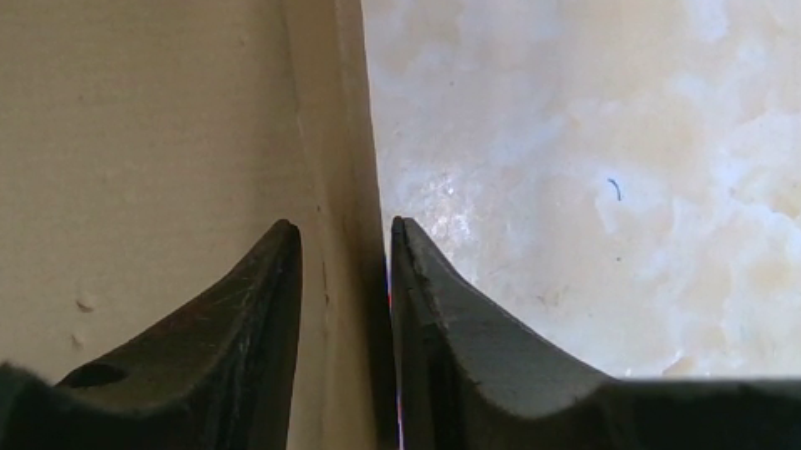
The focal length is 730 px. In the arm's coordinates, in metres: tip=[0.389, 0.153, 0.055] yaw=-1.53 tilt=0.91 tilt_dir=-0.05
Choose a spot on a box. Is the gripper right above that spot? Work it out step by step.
Box: at (12, 91)
Going straight down, the gripper lands at: (345, 233)
Error right in the image ~ -0.077 m
Error up in the image ~ 0.031 m
Image right, in the arm's axes = (cos(yaw), sin(yaw)) = (cos(-1.53), sin(-1.53)) = (0.041, -0.999)
Image up, in the arm's axes = (-sin(yaw), cos(yaw)) = (0.999, 0.041)
Move = error right * image right + error up * image up = -0.077 * (0.041, -0.999) + 0.031 * (0.999, 0.041) = (0.028, 0.078) m
New position = tip + move = (0.389, 0.153) + (0.028, 0.078) = (0.417, 0.231) m
Distance to move = sqrt(0.028**2 + 0.078**2) = 0.083 m
Lined up (within 0.02 m)? 0.083 >= 0.02, so no
